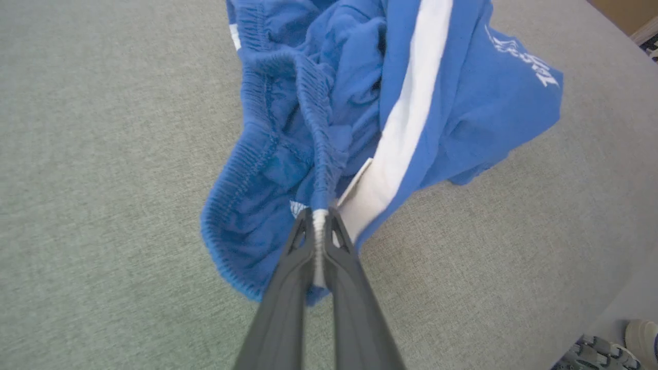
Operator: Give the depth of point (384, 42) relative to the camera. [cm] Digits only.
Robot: 14.3
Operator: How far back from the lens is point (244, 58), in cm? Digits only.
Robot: 14.1
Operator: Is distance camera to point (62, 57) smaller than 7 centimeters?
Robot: Nope.
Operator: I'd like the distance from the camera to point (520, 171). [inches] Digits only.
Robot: 7.9
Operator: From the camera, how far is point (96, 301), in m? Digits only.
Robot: 0.121
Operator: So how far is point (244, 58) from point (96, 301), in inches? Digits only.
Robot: 5.9
